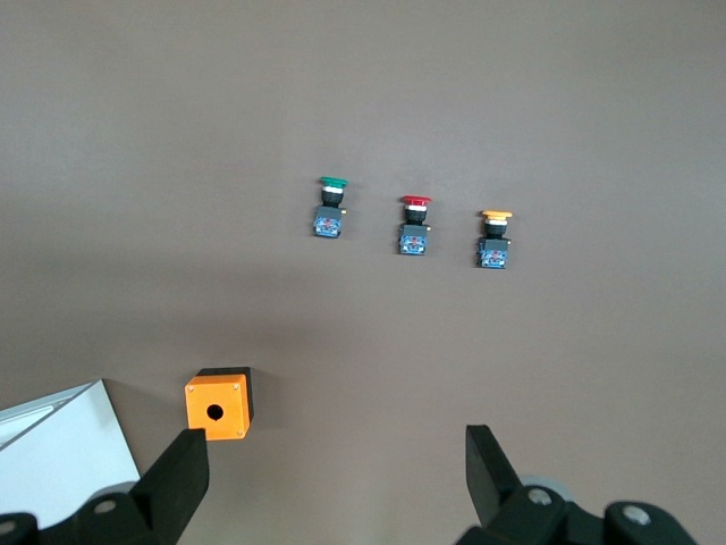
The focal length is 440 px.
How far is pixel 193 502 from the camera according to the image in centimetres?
13.6

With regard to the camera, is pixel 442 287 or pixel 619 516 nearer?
pixel 619 516

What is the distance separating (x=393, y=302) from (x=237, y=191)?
264 millimetres

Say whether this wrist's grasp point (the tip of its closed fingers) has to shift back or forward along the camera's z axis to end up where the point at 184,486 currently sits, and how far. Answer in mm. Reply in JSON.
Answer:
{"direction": "back", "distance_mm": 33}

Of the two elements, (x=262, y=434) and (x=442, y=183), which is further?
(x=262, y=434)

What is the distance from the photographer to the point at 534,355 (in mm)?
647

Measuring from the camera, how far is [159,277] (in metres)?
0.610

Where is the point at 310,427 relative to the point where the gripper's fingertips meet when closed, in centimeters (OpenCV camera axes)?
(-7.2, 16.8, 48.8)

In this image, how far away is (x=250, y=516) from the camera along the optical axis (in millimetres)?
670

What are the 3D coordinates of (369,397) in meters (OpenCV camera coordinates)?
(0.005, 0.182, 0.648)

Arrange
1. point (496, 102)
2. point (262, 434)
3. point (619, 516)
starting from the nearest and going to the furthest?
point (619, 516)
point (496, 102)
point (262, 434)

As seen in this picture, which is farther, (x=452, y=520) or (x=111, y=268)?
(x=452, y=520)

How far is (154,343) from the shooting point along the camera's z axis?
62.4 centimetres

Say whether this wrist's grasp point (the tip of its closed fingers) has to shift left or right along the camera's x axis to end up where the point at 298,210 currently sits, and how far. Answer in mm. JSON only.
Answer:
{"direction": "left", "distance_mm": 81}

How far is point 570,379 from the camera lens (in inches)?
25.77

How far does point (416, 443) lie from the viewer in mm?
661

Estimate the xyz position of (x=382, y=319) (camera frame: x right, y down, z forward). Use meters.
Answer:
(0.024, 0.065, 0.631)

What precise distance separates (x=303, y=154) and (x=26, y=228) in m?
0.392

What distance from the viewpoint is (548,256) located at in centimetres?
62.6

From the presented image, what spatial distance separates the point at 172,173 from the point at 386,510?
588 mm

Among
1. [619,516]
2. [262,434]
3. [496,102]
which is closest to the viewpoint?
[619,516]

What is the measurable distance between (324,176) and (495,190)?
23.6 centimetres

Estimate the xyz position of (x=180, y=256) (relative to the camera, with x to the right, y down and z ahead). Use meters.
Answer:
(-0.257, -0.025, 0.607)

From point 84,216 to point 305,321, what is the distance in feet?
1.097

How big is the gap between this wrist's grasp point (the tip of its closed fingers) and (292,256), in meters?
0.466

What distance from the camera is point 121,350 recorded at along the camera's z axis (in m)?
0.623

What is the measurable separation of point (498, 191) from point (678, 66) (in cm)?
29.4
